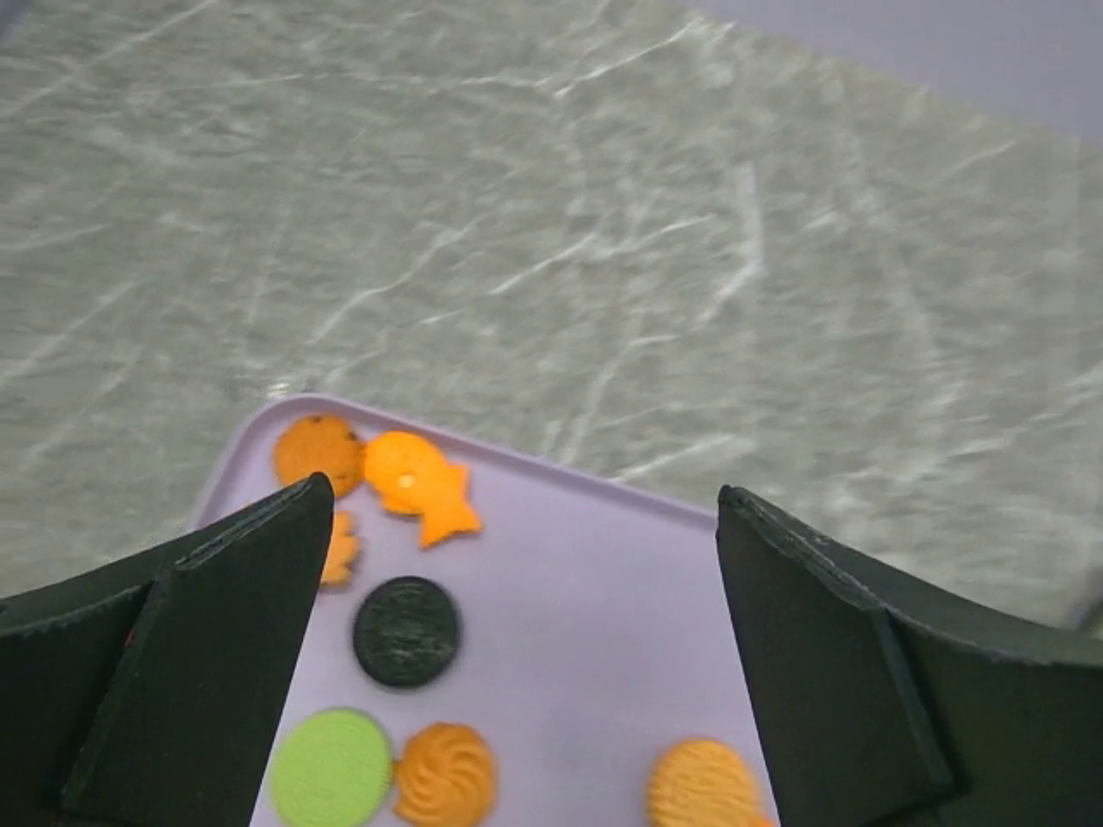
The span of the black cookie at pixel <407, 621> from edge to edge is 0.043 m.
The actual distance between the black cookie at pixel <407, 621> and the green cookie at pixel <331, 767> is close to 0.060 m.
